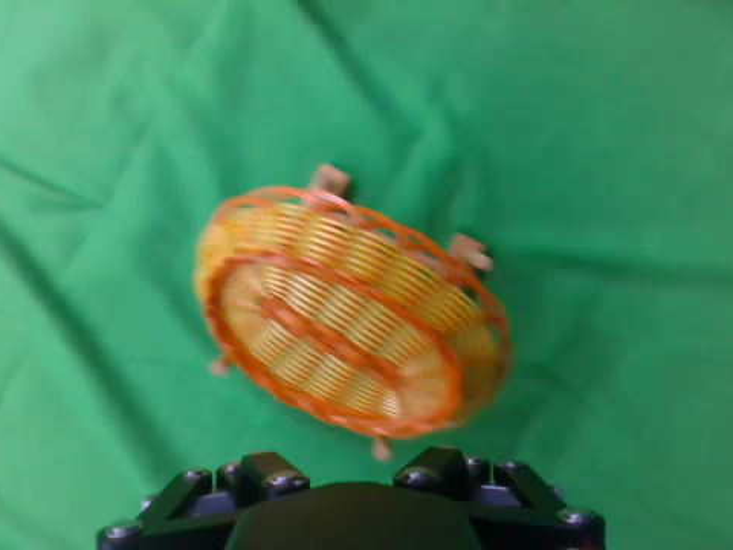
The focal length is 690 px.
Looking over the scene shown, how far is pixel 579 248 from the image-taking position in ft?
1.685

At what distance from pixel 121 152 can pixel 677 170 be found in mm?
412

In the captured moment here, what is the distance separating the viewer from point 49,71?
514 millimetres

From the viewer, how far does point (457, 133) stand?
1.669ft

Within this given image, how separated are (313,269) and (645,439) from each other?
0.303 metres

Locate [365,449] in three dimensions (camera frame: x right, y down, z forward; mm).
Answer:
(-1, 134, 530)

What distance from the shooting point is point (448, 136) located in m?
0.509

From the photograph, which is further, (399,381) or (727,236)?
(727,236)

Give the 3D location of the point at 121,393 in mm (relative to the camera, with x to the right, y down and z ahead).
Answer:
(-188, 91, 531)

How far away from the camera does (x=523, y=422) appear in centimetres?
52.6

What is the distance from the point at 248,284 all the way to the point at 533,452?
26.5 cm

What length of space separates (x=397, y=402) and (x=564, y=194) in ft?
0.679

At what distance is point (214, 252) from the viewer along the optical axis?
41.1 centimetres

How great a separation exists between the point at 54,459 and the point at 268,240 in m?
0.283

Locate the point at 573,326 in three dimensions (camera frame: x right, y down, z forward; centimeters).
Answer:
(15.5, 3.8, 51.9)

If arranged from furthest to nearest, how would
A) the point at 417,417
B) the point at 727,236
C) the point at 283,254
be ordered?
the point at 727,236 > the point at 417,417 > the point at 283,254

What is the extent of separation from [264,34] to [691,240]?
347mm

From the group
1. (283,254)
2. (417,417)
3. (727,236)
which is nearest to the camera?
(283,254)

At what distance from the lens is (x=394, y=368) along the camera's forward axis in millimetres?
410

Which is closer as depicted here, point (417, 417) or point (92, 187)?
point (417, 417)

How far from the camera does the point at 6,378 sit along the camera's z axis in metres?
0.534

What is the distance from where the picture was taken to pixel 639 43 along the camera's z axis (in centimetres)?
49.9

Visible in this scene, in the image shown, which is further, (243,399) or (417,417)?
(243,399)
